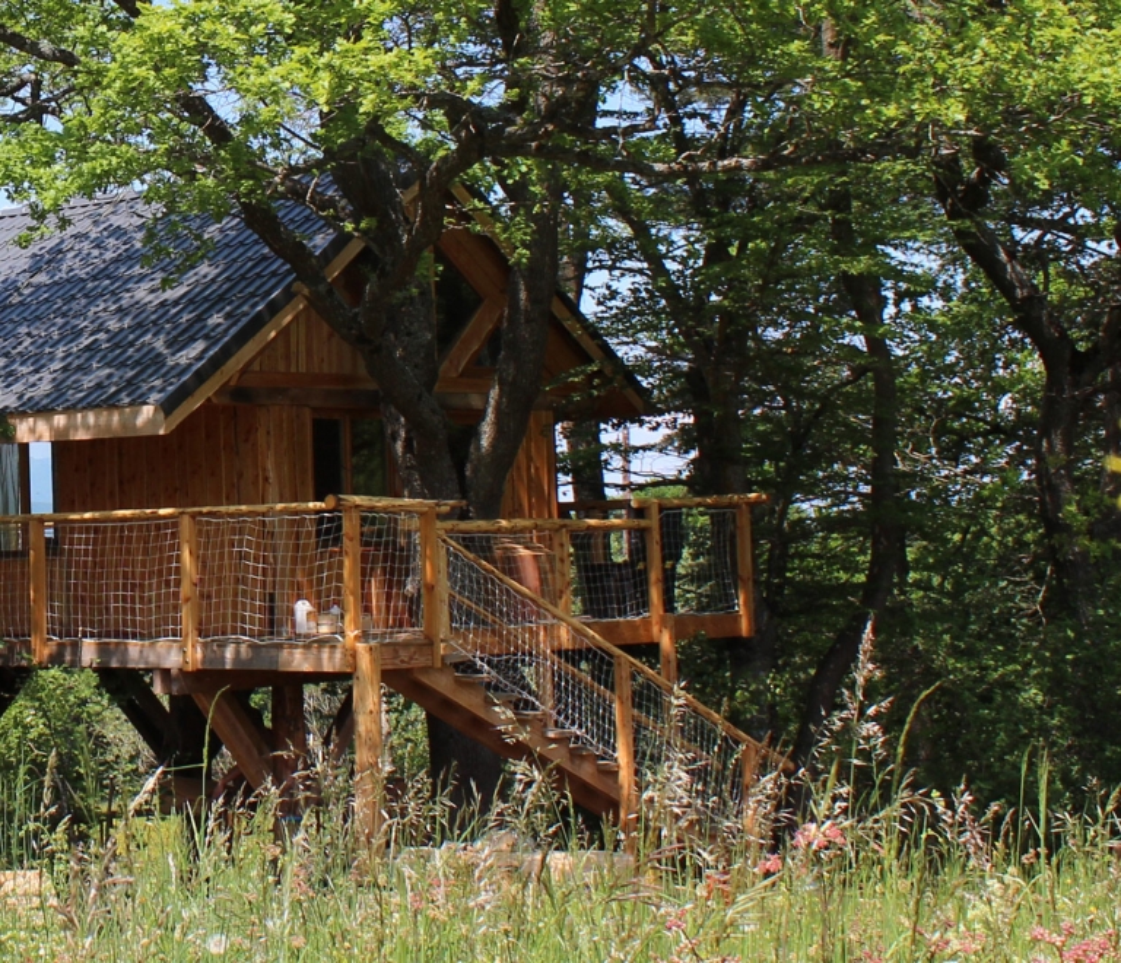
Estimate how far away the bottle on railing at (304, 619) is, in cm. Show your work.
Opposite edges: (303, 597), (304, 635)
Actual size ≈ 30.7 cm
Size in the image = √((304 − 303)² + (635 − 597)²) = 38 px
Focal length ≈ 3000 px
Depth = focal length × actual size ÷ size in the image = 3000 × 30.7 ÷ 38 = 2423.7 cm
